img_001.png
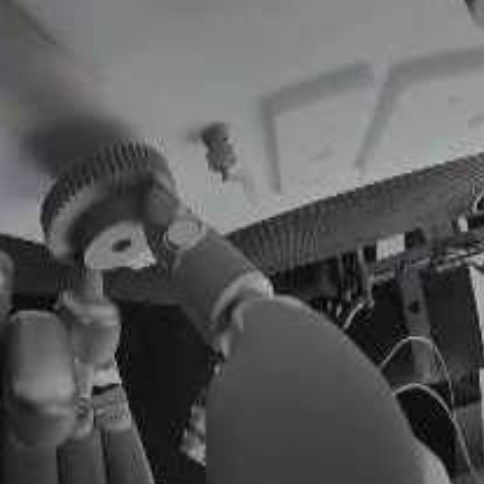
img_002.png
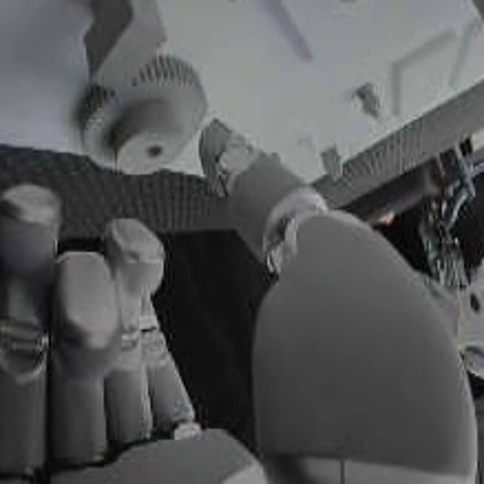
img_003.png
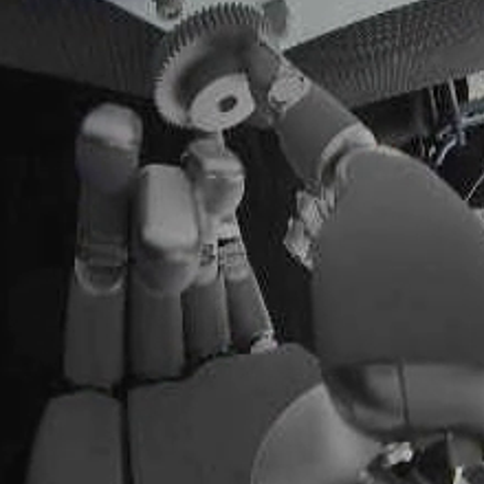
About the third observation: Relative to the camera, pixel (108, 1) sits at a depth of 16 cm.
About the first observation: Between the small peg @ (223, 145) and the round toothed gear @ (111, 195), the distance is 6 cm.
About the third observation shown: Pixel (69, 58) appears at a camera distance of 20 cm.
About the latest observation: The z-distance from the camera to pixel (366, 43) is 29 cm.
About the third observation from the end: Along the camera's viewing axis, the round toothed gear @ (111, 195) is 11 cm out.
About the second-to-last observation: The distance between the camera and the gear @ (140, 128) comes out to 11 cm.
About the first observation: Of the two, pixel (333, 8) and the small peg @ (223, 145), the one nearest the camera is pixel (333, 8).
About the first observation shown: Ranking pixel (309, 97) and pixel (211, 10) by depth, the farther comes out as pixel (309, 97).
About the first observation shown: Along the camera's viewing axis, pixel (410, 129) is 20 cm out.
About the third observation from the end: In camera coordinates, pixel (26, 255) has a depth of 20 cm.
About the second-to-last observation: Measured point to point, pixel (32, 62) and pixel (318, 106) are 19 cm apart.
